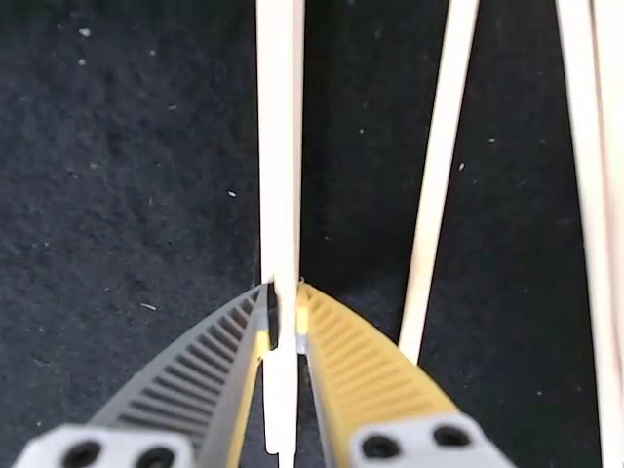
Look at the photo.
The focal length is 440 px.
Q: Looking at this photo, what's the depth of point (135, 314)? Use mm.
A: 142 mm.
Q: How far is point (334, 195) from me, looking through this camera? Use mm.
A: It's roughly 124 mm from the lens.
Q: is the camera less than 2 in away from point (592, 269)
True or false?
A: False
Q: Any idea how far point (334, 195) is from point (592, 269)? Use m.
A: Just about 0.078 m.
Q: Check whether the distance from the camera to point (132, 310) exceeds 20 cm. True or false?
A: False
